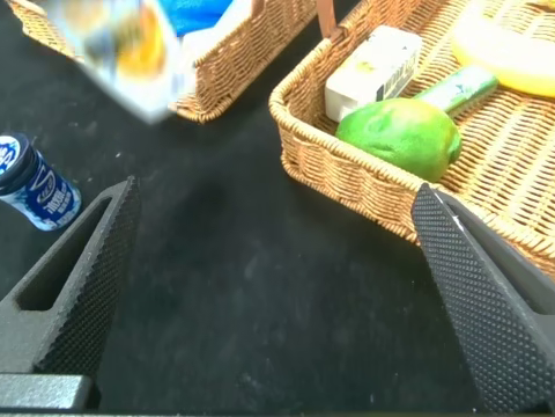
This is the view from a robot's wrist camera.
> How far away from the viewer does pixel column 268, row 180 sit? Round it.
0.32 meters
> How far away from the viewer does pixel column 478, row 172 sit? Round it.
0.29 meters
> How far away from the viewer does pixel column 160, row 154 sit? Round it.
0.35 meters
> How far away from the viewer does pixel column 326, row 326 sit? Round it.
0.25 meters
